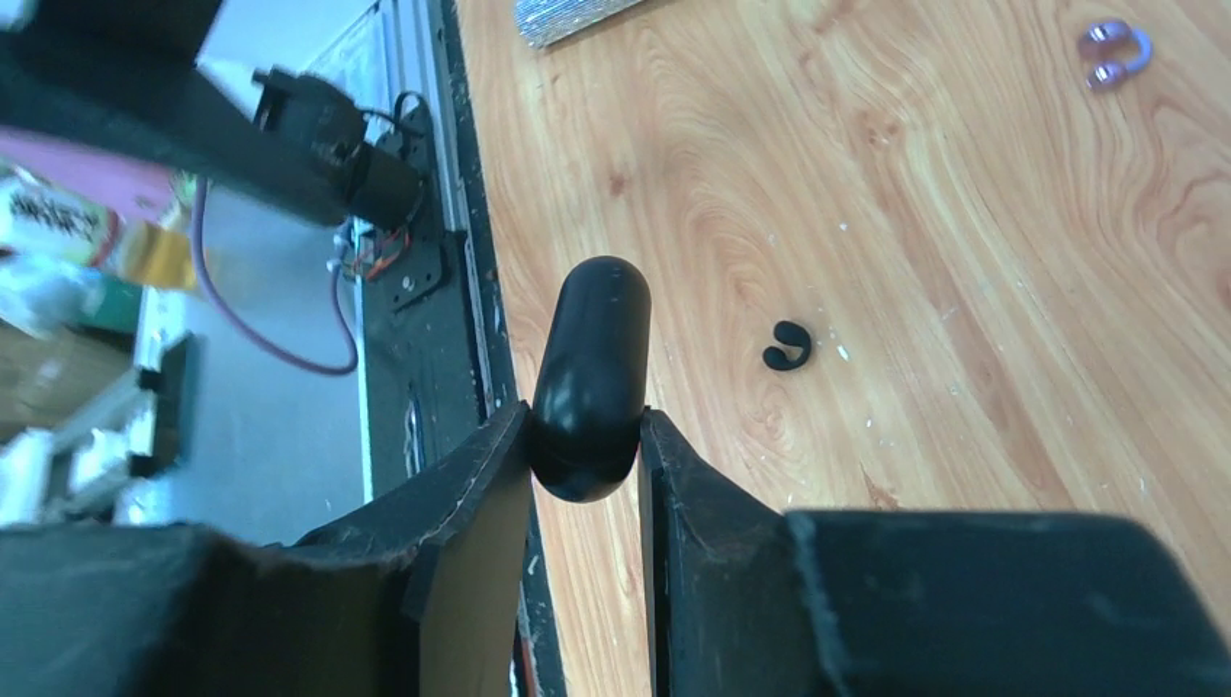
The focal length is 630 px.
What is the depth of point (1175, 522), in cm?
23.4
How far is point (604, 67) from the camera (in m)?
0.473
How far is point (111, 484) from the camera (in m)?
0.747
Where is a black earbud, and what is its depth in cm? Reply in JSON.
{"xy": [787, 337], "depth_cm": 32.7}
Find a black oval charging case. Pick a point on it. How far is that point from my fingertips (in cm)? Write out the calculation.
Where the fingertips would meet: at (584, 420), depth: about 14.9 cm
Black oval charging case: at (588, 363), depth: about 13.1 cm
Ahead = object depth - fingertip depth = 13.1 - 14.9 = -1.8 cm
Right of the fingertips: about 0.2 cm
Down from the fingertips: about -1.4 cm
Distance = sqrt(ahead^2 + right^2 + down^2) = sqrt((-1.8)^2 + 0.2^2 + (-1.4)^2) = 2.3 cm
